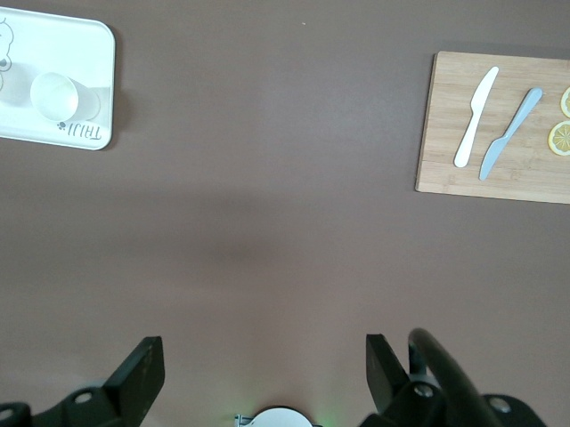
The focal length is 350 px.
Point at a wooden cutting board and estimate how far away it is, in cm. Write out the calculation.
Position in the image: (527, 173)
Endpoints: (492, 196), (503, 56)
Span in pixels = √((503 − 492)² + (196 − 56)²) = 140 px
True span ≈ 23.7 cm
Depth = focal length × true span ÷ span in pixels = 350 × 23.7 ÷ 140 = 59.2 cm
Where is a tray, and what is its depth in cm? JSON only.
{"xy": [74, 48], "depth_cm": 59.9}
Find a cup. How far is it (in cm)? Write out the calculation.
Position in the image: (60, 98)
Endpoints: (65, 76), (65, 121)
Span in pixels = 121 − 76 = 45 px
True span ≈ 7.1 cm
Depth = focal length × true span ÷ span in pixels = 350 × 7.1 ÷ 45 = 55.2 cm
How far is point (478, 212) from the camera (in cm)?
63.5
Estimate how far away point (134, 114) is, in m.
0.620
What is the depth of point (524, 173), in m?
0.607
